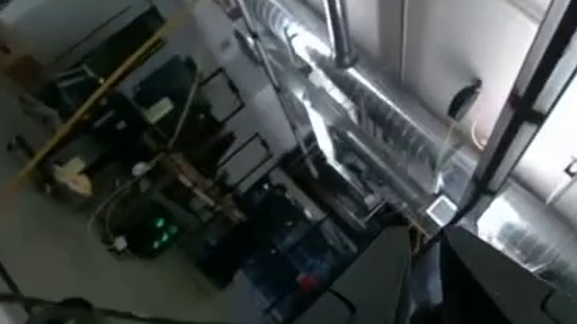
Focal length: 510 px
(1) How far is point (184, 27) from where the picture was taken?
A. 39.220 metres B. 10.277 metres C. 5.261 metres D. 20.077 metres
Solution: C
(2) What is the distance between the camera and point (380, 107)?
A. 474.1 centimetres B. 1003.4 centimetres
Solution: A
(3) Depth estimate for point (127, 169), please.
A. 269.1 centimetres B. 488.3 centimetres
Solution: B
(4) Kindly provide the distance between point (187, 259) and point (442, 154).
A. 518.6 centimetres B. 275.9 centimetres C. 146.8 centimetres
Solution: B
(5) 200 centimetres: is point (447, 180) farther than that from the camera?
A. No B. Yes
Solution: B
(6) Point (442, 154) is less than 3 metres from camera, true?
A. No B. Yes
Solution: A
